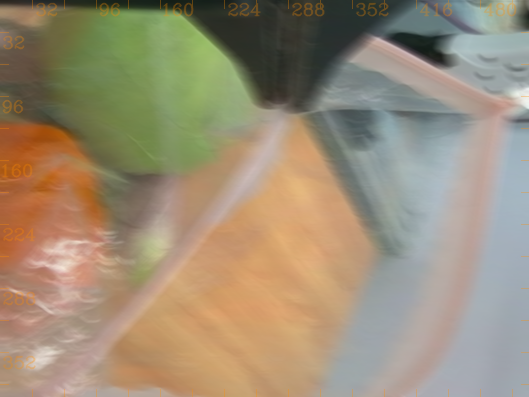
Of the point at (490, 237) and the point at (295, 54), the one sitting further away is the point at (490, 237).
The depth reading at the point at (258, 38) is 9 cm.
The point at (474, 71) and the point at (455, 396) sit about 38 cm from each other.
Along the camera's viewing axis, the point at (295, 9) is 8 cm out.
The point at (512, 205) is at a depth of 79 cm.
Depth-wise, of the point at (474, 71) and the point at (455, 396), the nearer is the point at (474, 71).
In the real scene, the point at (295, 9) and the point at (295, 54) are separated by 2 cm, point to point.
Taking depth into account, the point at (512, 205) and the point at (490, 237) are 6 cm apart.
